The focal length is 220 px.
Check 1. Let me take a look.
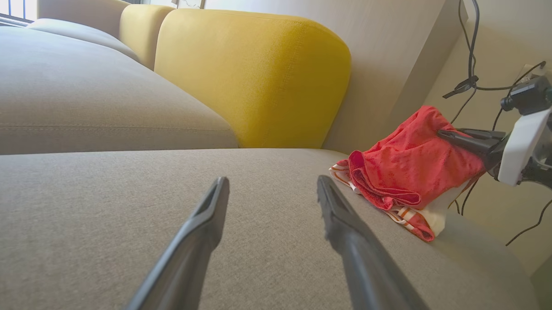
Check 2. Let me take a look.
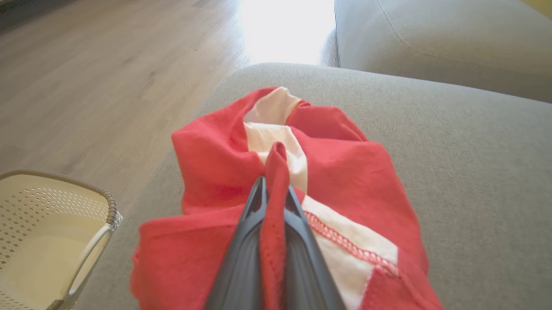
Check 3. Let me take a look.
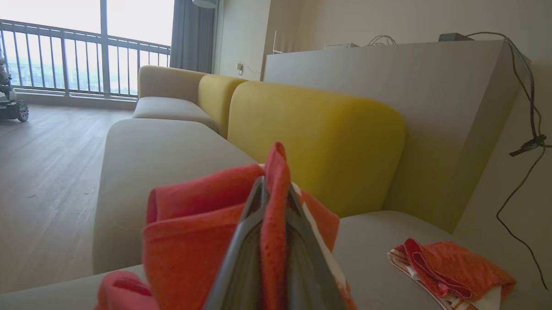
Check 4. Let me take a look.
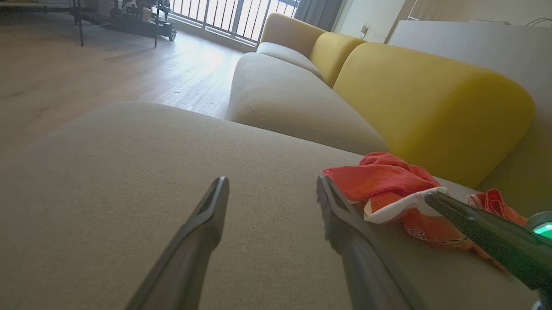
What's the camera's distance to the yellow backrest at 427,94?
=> 0.792 meters
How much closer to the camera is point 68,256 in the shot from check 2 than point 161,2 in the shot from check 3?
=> 2.726 meters
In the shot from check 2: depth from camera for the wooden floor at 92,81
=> 0.847 meters
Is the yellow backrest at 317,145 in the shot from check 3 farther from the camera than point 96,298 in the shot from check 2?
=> yep
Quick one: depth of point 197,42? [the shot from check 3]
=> 3.358 meters
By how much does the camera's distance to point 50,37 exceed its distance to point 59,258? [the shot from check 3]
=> 2.010 meters
